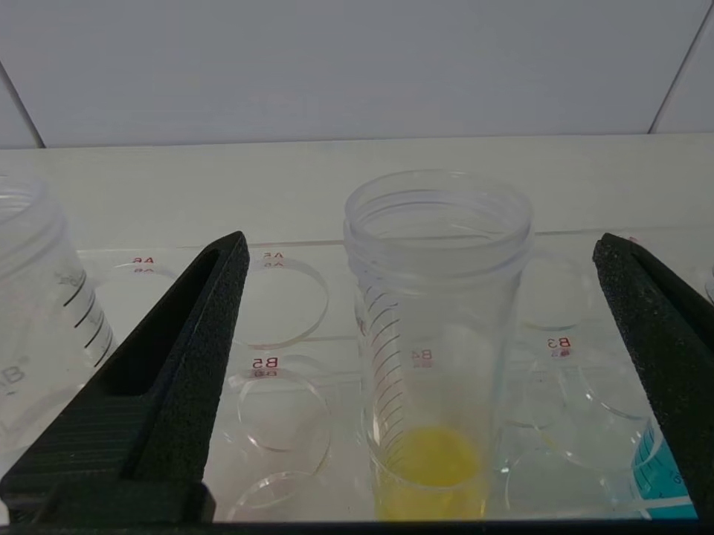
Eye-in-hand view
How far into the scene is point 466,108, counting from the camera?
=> 51.0 centimetres
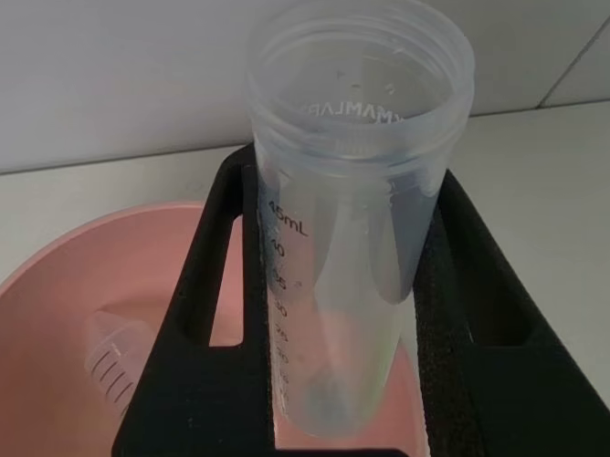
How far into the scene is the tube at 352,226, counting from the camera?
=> 9.6 centimetres
